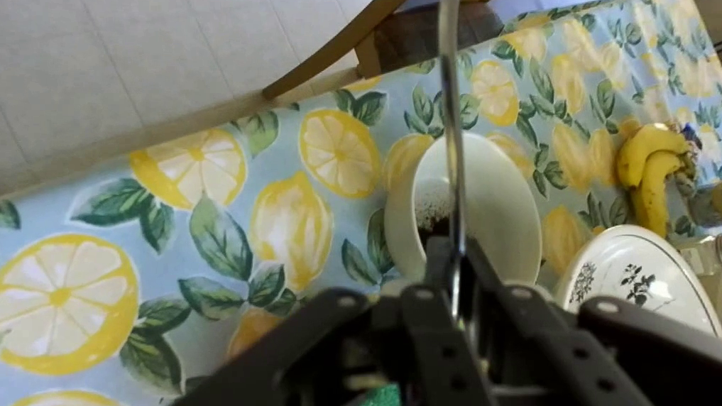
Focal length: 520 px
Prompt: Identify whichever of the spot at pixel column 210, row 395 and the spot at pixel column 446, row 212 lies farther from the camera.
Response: The spot at pixel column 446, row 212.

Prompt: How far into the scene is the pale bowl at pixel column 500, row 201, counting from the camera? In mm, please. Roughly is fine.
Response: 459 mm.

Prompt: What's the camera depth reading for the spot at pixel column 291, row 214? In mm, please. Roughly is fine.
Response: 383 mm.

